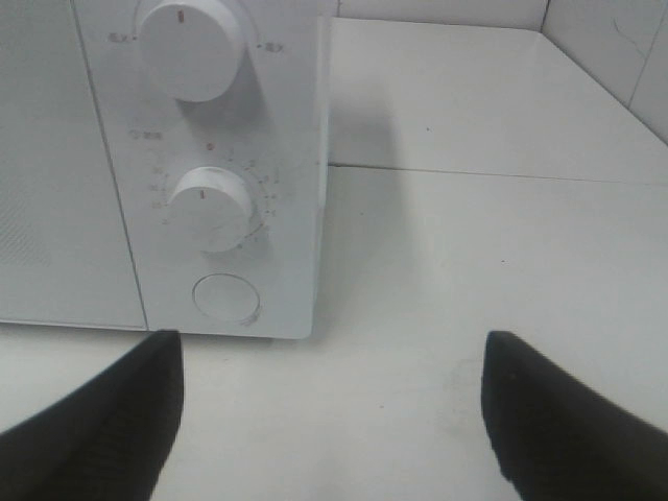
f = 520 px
Please say distance from gripper finger tip until the round door button.
17.0 centimeters
